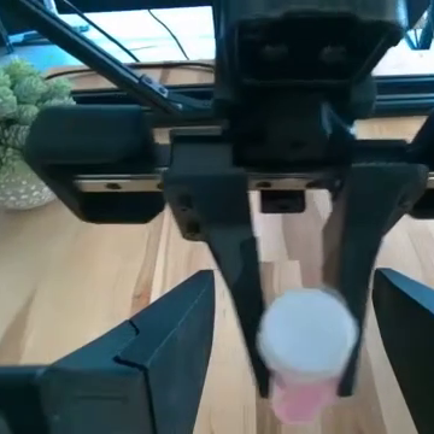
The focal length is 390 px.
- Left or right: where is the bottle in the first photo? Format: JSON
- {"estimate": "right"}
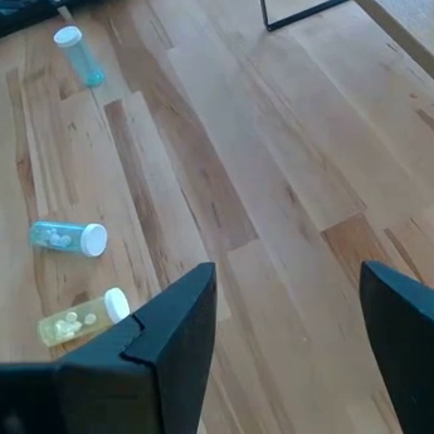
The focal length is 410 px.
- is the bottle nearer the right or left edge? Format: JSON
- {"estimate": "left"}
